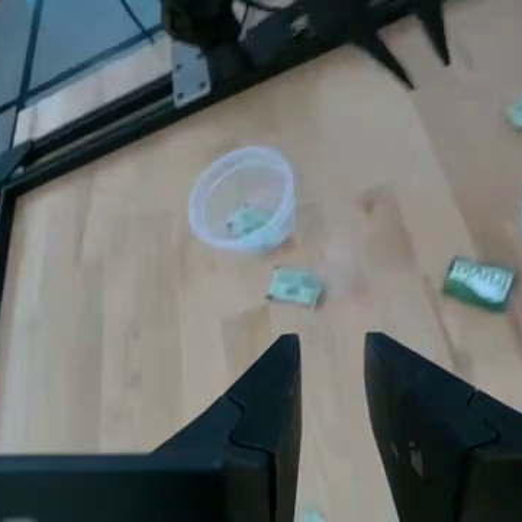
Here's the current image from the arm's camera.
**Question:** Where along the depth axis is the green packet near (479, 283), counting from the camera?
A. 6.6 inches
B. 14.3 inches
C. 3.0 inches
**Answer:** B

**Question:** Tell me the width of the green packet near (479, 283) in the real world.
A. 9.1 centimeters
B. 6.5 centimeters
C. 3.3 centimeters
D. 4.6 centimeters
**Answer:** C

